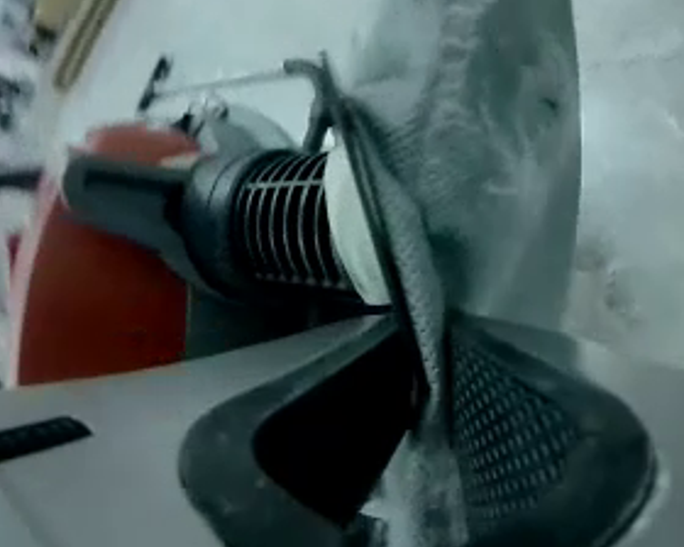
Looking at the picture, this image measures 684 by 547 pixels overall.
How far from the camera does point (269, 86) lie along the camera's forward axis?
2.662ft

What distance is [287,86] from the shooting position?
2.514 feet

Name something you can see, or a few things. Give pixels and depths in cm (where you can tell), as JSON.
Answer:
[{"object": "black ribbed port", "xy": [260, 206], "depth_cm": 11.5}, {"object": "red vacuum cleaner", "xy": [118, 247], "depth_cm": 13.9}, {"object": "grey fabric dust bag", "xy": [494, 50]}]

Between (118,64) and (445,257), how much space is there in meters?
2.706

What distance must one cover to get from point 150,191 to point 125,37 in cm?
286.8

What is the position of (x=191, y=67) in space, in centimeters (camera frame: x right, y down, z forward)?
(-56.9, -68.4, 116.3)

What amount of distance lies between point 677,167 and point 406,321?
42.6cm

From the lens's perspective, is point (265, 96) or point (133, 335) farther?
point (265, 96)

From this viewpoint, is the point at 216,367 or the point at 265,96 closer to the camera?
the point at 216,367

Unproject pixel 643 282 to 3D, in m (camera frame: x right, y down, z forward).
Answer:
(0.324, 0.033, 0.336)

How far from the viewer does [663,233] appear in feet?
1.045

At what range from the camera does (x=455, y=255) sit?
0.098m

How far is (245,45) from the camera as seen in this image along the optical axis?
934mm

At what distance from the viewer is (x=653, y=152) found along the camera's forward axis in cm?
31.8

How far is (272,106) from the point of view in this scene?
0.794 m

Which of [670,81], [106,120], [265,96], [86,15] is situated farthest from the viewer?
[86,15]

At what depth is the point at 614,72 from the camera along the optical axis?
33.7cm

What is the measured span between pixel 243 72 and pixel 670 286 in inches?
40.86
